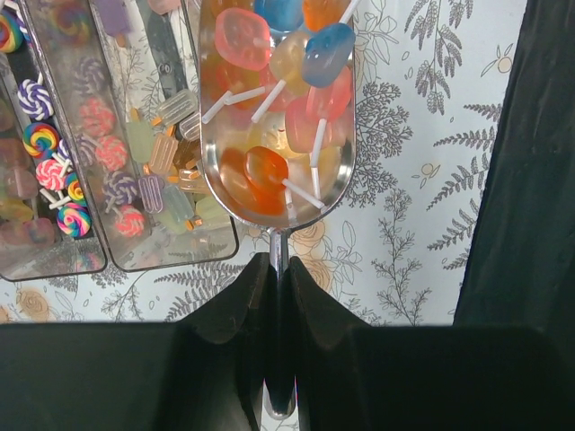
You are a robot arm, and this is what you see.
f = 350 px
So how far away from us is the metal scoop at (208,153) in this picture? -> It's 132 millimeters away.
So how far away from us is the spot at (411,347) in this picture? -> It's 32 millimeters away.
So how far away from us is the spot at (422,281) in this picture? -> It's 256 millimeters away.
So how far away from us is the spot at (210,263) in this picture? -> It's 271 millimeters away.
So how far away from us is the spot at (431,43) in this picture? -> It's 207 millimeters away.
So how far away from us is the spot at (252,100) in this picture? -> It's 129 millimeters away.
